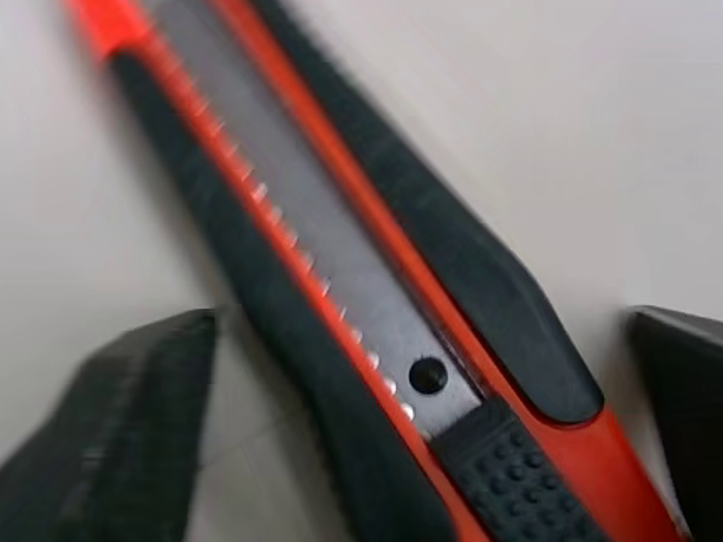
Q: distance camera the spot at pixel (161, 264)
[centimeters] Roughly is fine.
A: Relative to the camera, the spot at pixel (161, 264) sits at a depth of 10 cm.
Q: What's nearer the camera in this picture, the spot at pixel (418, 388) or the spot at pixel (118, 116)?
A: Between the spot at pixel (118, 116) and the spot at pixel (418, 388), the nearer to the camera turns out to be the spot at pixel (418, 388).
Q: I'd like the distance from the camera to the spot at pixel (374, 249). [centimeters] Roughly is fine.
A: Along the camera's viewing axis, the spot at pixel (374, 249) is 9 cm out.
